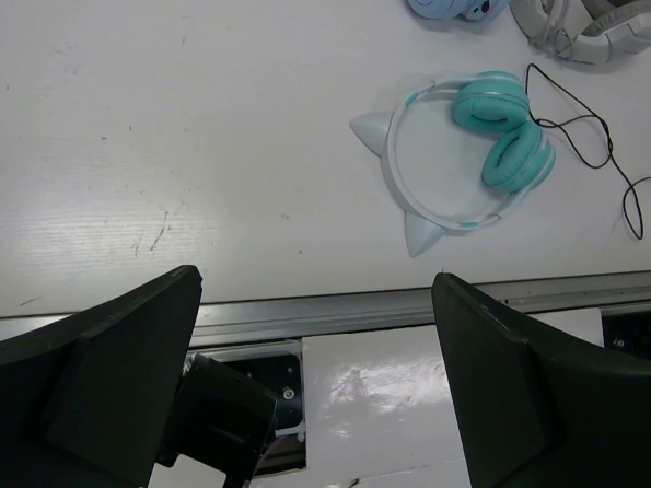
Prompt: how much do we shift the wrist sideways to center the fingers on the headphones at 490,105
Response: 18.0 cm to the right

Prompt: How far away along the pointing direction is the headphones at 490,105 from the gripper fingertips?
Response: Approx. 32.9 cm

